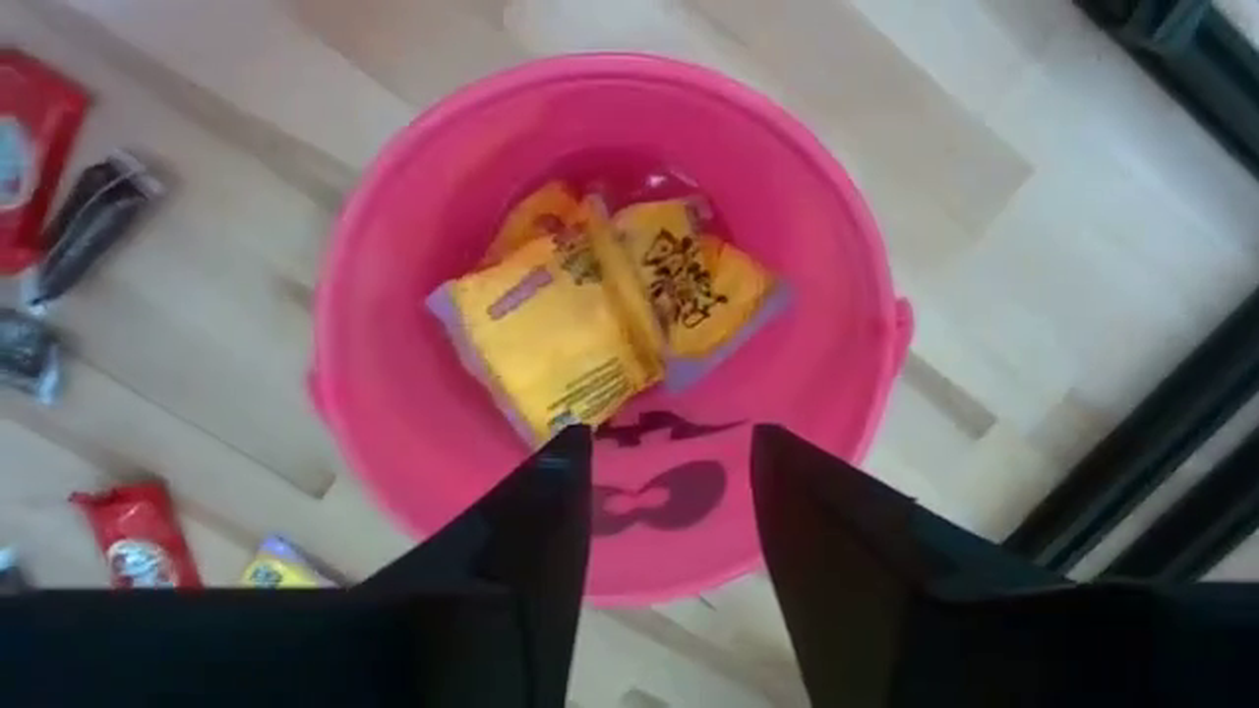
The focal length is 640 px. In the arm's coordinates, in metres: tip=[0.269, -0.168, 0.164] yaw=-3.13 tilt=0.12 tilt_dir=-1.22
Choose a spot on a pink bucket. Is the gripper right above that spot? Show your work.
Pink bucket: pixel (600, 317)
Going straight down, the gripper lands at: (672, 319)
Offset right in the image ≈ -0.024 m
Offset up in the image ≈ 0.003 m
Image right, in the arm's axes = (cos(yaw), sin(yaw)) = (cos(-3.13), sin(-3.13)) = (-1.000, -0.012)
Image up, in the arm's axes = (-sin(yaw), cos(yaw)) = (0.012, -1.000)
Move = offset right × image right + offset up × image up = -0.024 × (-1.000, -0.012) + 0.003 × (0.012, -1.000) = (0.024, -0.003) m
New position = tip + move = (0.269, -0.168) + (0.024, -0.003) = (0.293, -0.171) m
Length of the move = √(0.024² + (-0.003)²) = 0.024 m
Lined up (within 0.02 m)? 0.024 ≥ 0.02, so no
